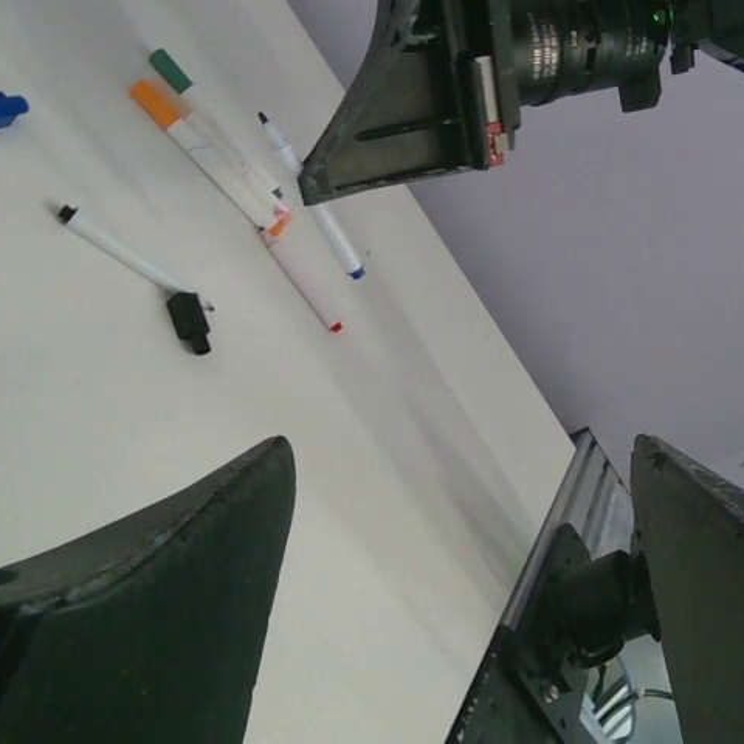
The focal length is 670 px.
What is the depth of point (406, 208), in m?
0.689
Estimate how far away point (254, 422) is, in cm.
35.6
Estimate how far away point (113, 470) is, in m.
0.276
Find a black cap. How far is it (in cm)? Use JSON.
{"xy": [183, 303], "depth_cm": 34.4}
